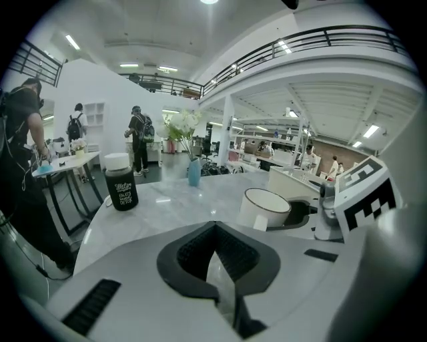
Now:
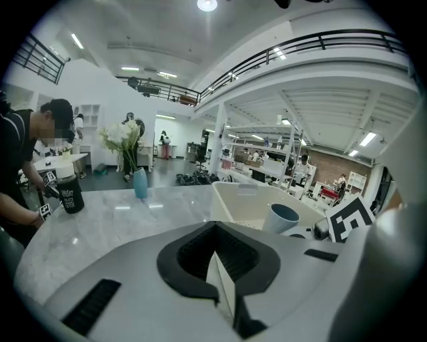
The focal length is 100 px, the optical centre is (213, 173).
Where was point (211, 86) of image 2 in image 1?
[214, 79]
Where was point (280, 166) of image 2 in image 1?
[290, 157]
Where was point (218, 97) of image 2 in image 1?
[223, 90]
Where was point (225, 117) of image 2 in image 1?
[232, 110]
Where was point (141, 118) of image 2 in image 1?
[147, 114]
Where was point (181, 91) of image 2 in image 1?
[184, 85]
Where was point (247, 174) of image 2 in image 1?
[254, 165]
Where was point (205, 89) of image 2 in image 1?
[208, 81]
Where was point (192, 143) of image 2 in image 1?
[197, 137]
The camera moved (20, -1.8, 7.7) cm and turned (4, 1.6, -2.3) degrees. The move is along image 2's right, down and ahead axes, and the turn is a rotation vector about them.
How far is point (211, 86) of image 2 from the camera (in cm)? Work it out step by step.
Same point in image 1: (214, 79)
Lens distortion: too large to triangulate
Depth by eye ≈ 349.5 cm
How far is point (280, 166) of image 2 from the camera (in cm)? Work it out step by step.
Same point in image 1: (290, 157)
Lens distortion: too large to triangulate
Depth by eye ≈ 147.3 cm
